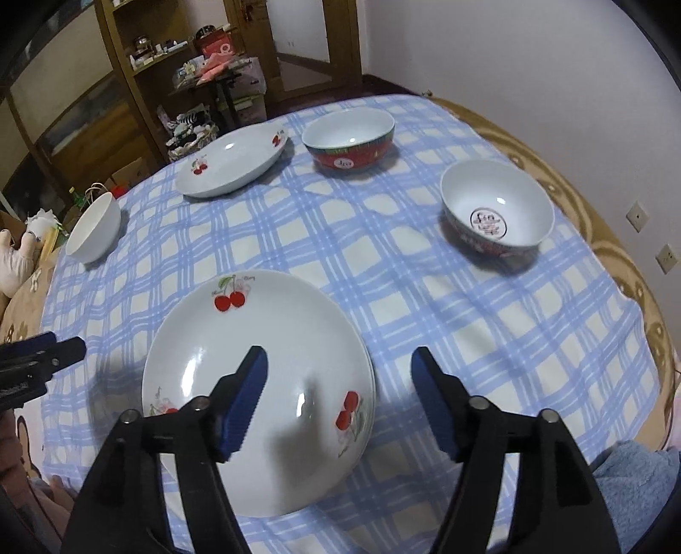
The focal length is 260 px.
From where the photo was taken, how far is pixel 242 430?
7.5cm

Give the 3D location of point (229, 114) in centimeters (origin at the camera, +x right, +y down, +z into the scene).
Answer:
(-64.5, -97.9, 120.0)

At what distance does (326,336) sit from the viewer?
0.597ft

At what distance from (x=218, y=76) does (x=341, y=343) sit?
1204mm

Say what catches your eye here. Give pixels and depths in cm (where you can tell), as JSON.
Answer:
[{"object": "blue towel", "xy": [634, 469]}, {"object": "patterned bowl", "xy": [496, 209], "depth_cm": 23.3}]

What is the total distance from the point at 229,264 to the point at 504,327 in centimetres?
25.3

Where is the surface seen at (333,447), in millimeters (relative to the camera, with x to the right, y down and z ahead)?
(-4, 107, 147)

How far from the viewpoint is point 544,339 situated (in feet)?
0.54

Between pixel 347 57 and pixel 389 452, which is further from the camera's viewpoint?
pixel 347 57

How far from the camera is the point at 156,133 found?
3.009 feet

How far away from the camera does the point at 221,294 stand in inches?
8.13

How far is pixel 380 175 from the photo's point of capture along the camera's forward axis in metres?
0.28

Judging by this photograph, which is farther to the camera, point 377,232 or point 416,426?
point 377,232

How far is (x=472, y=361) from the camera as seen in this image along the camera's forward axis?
0.17 metres

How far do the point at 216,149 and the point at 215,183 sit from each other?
0.10 m

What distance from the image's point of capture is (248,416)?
83mm

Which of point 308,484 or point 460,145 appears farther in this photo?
point 460,145

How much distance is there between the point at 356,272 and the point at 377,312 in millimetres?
40
